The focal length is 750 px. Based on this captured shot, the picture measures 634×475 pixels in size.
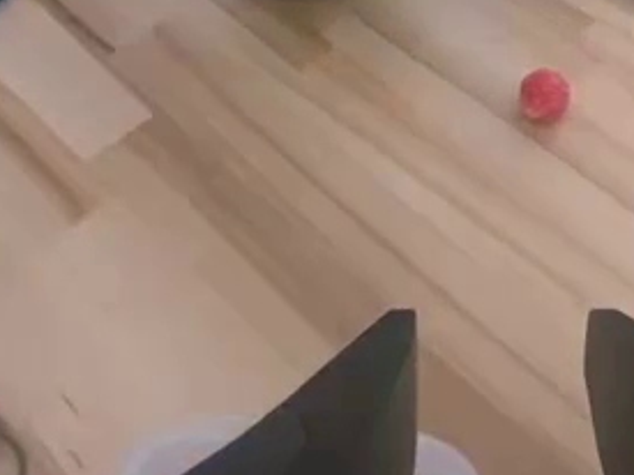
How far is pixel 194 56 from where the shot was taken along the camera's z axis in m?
0.419

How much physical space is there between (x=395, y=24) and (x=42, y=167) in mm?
197

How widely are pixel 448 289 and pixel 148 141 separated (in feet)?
0.555

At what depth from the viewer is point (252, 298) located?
344 mm

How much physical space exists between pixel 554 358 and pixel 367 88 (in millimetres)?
172

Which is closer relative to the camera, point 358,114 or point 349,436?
point 349,436

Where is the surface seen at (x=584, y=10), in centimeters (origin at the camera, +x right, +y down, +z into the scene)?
(15.5, -13.2, 41.1)

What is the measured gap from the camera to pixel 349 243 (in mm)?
352

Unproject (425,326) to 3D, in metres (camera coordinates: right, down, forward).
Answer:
(0.048, 0.039, 0.328)

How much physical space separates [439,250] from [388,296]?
0.108 feet

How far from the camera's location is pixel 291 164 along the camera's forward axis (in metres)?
0.377

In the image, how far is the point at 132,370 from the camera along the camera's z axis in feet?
1.094

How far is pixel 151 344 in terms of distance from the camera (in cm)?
33.9

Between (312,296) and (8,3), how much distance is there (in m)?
0.258

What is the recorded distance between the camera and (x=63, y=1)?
1.473 ft

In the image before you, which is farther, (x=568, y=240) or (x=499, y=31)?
(x=499, y=31)

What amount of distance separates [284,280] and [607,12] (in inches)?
9.53

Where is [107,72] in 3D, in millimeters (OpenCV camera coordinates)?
(-109, -88, 419)

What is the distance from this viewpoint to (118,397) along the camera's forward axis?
32.8 centimetres

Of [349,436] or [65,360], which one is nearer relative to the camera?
[349,436]

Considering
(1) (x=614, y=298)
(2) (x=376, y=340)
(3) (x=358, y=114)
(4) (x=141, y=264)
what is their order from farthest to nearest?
(3) (x=358, y=114) > (4) (x=141, y=264) > (1) (x=614, y=298) > (2) (x=376, y=340)

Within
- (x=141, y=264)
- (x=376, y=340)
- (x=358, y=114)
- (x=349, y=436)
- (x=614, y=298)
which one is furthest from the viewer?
(x=358, y=114)

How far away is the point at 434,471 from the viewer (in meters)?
0.247
